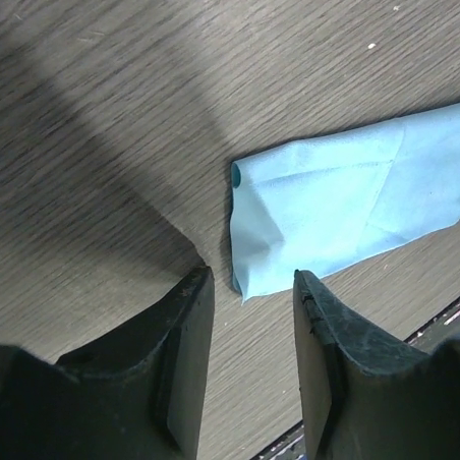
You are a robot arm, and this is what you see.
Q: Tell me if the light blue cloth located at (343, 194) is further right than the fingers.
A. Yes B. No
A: A
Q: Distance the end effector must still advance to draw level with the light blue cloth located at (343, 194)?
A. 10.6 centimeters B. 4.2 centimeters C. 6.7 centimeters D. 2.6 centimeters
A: D
